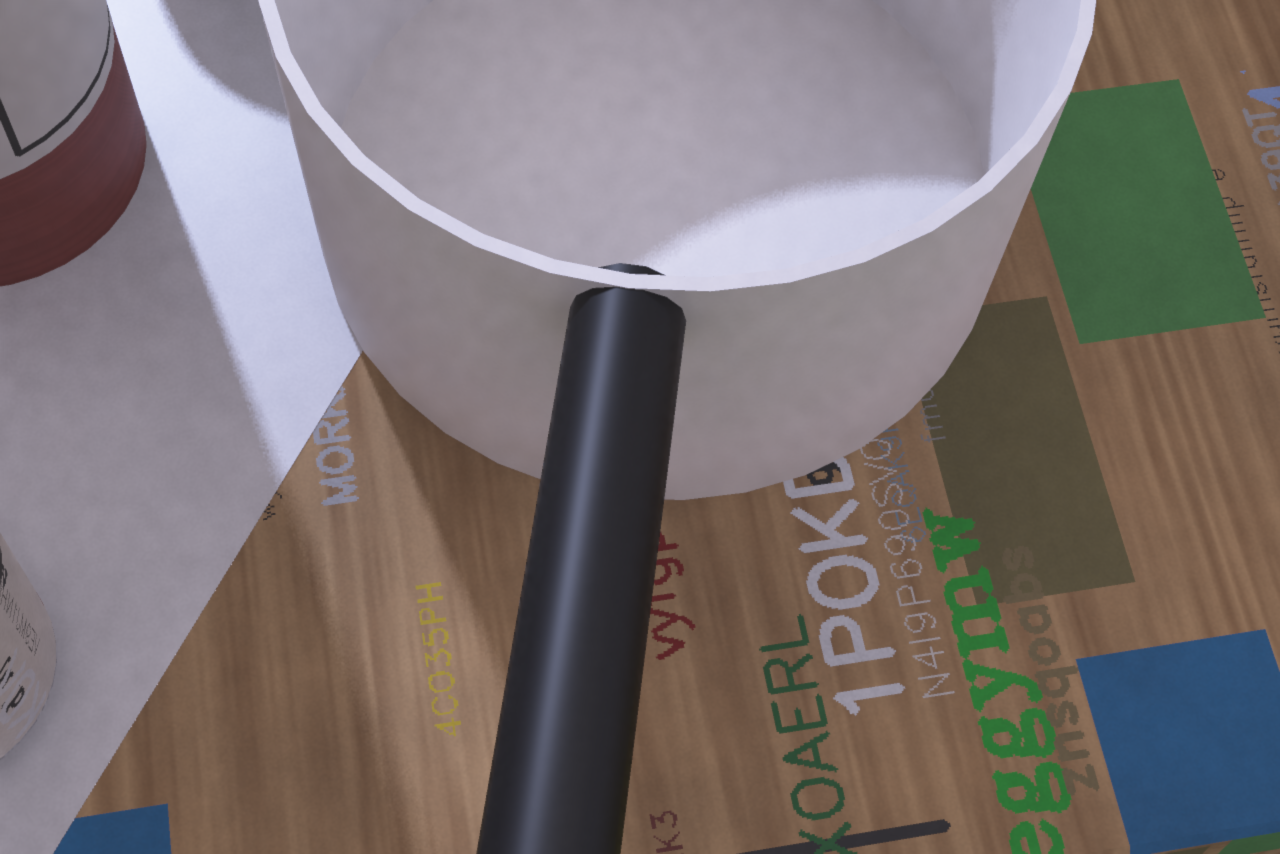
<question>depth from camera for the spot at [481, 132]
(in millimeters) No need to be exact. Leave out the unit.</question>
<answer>493</answer>
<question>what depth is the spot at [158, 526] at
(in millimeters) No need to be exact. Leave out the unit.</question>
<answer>447</answer>
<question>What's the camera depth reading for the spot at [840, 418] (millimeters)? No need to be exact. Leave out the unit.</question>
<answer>438</answer>
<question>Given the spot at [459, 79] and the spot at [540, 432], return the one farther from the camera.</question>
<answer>spot at [459, 79]</answer>
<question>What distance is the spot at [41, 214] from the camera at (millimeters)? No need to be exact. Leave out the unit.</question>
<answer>457</answer>
